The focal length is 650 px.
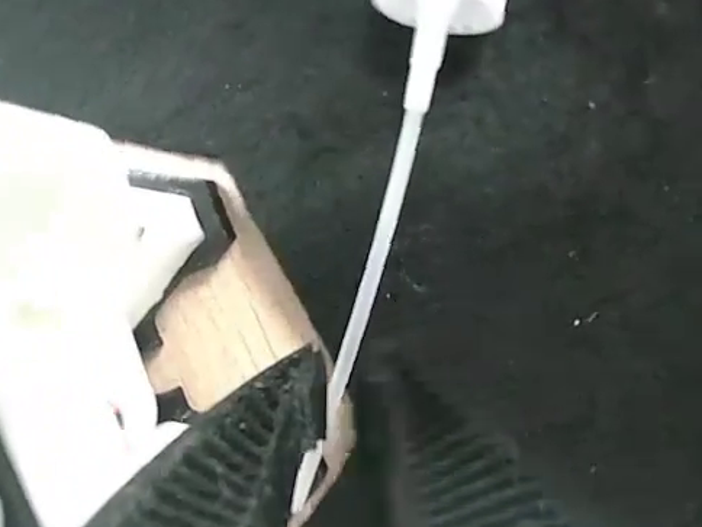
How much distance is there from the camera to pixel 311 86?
128 mm

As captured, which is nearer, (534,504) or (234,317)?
(534,504)

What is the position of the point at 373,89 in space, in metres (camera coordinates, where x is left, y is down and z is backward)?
(-0.004, -0.033, -0.126)

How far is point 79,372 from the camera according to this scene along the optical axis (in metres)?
0.097

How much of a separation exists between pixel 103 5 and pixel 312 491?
10.4cm

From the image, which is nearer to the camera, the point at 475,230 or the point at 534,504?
the point at 534,504

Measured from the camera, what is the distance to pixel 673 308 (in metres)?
0.123

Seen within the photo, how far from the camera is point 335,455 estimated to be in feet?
0.440

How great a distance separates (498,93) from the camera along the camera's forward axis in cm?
12.3

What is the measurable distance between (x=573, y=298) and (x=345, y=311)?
4.5 centimetres

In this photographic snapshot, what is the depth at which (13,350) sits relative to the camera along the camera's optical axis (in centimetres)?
8.5

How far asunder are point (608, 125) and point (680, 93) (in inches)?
0.55

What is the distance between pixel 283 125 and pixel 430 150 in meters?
0.029

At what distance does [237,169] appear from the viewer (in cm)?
13.2

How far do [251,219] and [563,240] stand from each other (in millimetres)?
62

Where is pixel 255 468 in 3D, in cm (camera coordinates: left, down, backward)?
(1.4, 3.1, -9.8)

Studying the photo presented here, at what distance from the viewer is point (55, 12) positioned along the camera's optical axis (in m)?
0.133

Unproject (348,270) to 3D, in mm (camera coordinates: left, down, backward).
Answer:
(0, 1, -131)

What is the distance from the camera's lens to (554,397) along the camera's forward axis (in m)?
0.128

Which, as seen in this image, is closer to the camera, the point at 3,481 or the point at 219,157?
the point at 3,481

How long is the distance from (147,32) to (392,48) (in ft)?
0.155
